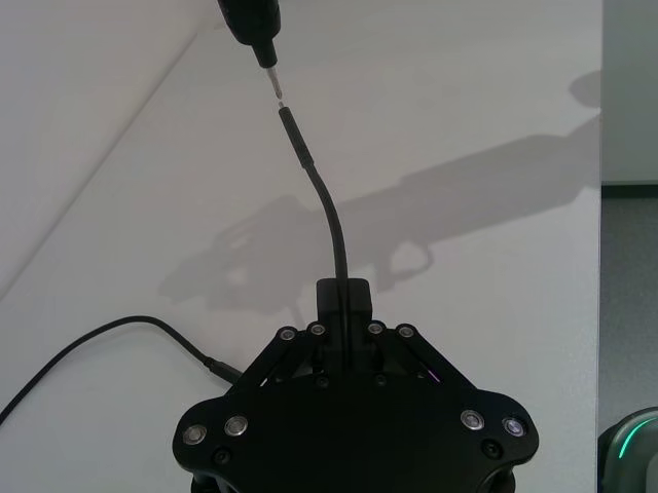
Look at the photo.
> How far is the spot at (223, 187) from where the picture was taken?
The z-distance from the camera to the spot at (223, 187) is 378 mm.
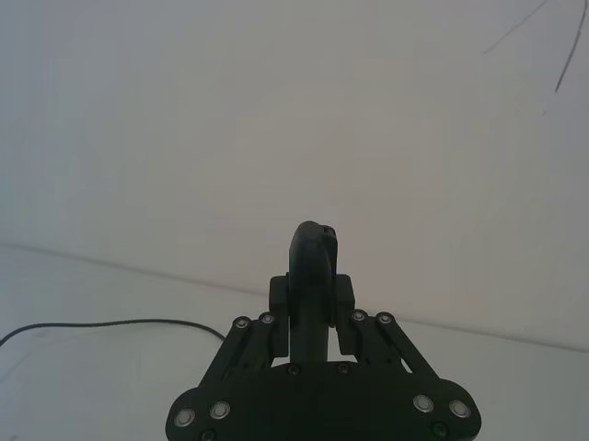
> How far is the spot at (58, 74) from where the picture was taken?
The z-distance from the camera to the spot at (58, 74) is 561 mm.
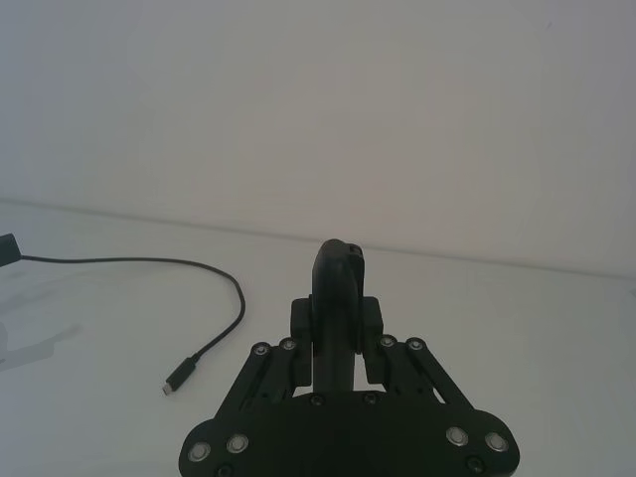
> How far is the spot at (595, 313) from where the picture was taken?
The z-distance from the camera to the spot at (595, 313) is 396 mm.
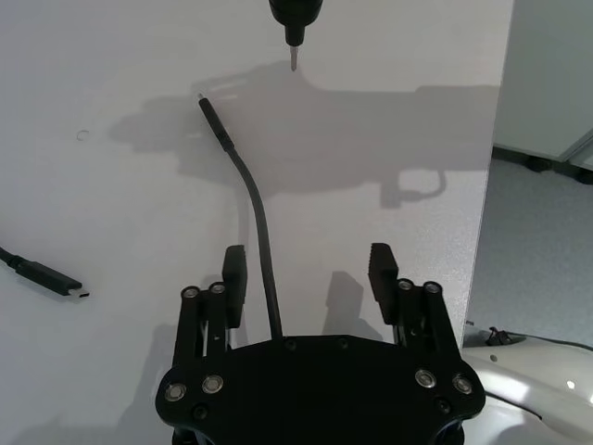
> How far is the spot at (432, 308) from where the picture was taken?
The z-distance from the camera to the spot at (432, 308) is 141 mm.
